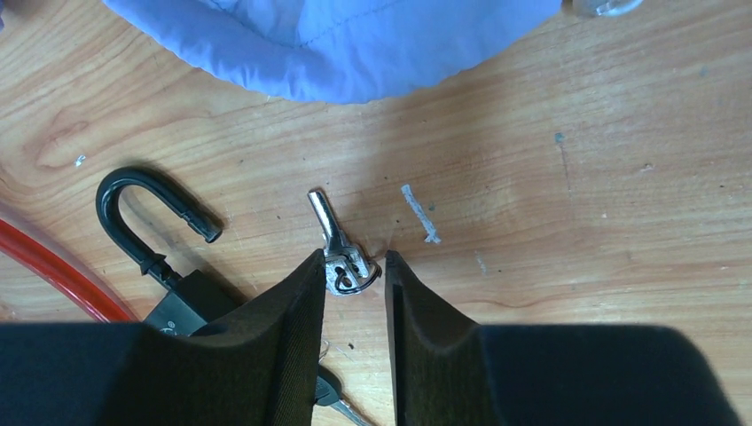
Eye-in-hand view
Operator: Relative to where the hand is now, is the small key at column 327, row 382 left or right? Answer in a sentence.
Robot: The answer is left.
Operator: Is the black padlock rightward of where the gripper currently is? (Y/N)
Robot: N
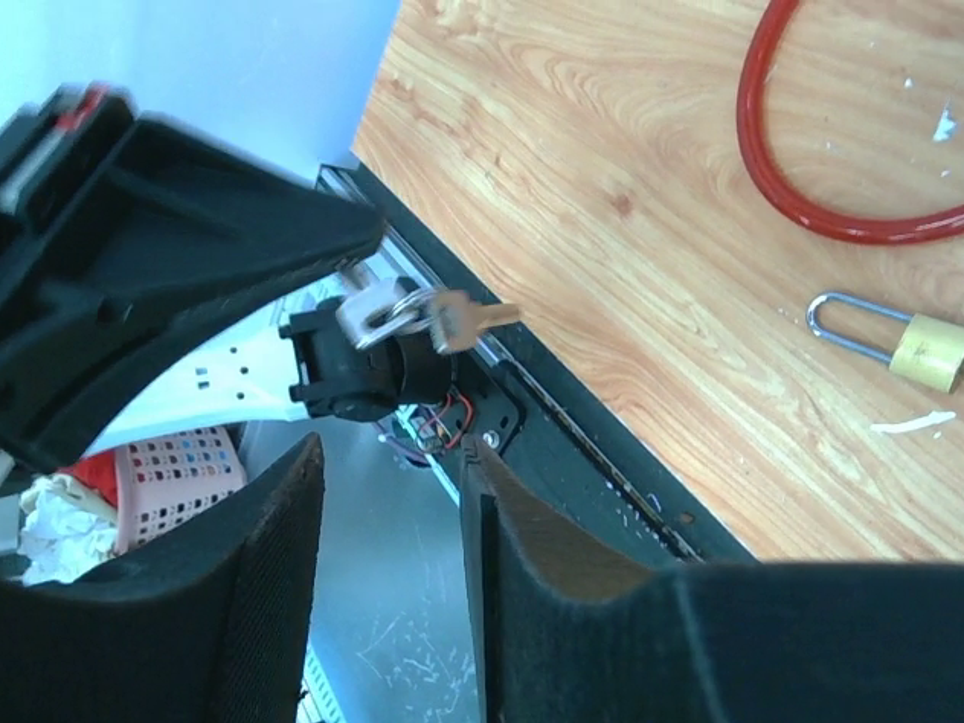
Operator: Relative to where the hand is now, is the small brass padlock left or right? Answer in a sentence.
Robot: The answer is right.
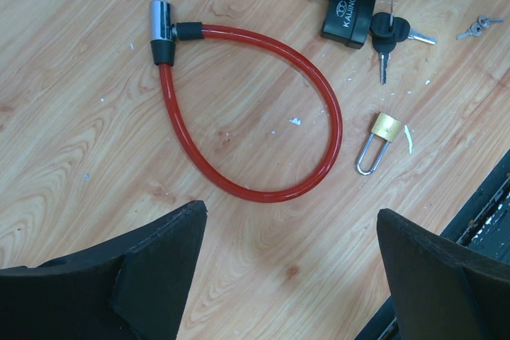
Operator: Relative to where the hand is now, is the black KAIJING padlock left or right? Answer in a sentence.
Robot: The answer is right.
